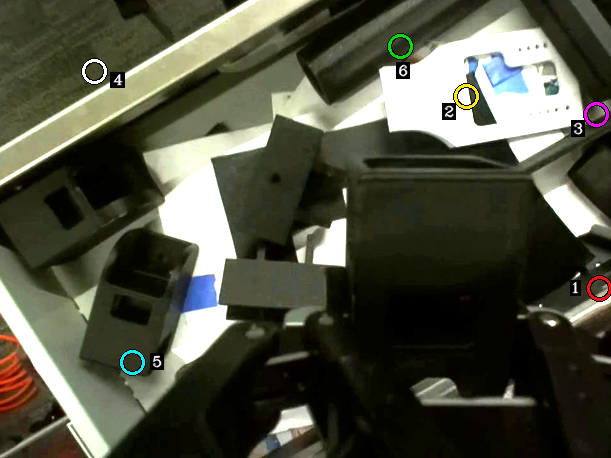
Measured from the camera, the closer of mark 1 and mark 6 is mark 1.
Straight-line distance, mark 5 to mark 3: 0.350 m.
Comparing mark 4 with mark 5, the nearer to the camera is mark 5.
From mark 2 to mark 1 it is 0.149 m.
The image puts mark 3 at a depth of 0.318 m.
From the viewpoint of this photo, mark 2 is 0.314 m away.
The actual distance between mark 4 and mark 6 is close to 0.922 m.
